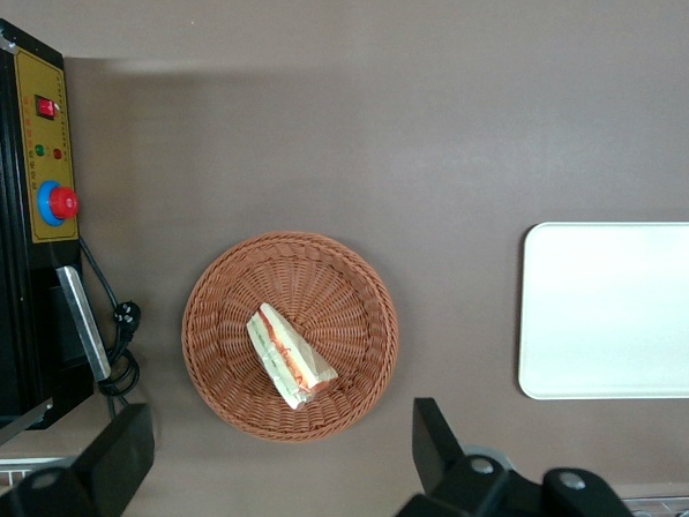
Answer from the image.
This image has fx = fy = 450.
Measure the surface at [160, 150] to the surface at [554, 15], straight line. Give it in millimeters. Leave out the unit. 586
Not the pixel distance, the real one: how far is the surface at [508, 359] from the surface at [16, 4]? Give it in millimeters. Leave out the unit. 860
Estimate how far the surface at [257, 432] lies from the surface at [586, 428] in the physical scene. Give it in millimeters. Leave out the unit. 496
What depth would a depth sensor at the camera report for the surface at [554, 15]? Give it in millimeters. Leave out the unit. 624
the depth at the surface at [16, 4]? Give it in millimeters. Leave out the unit. 610
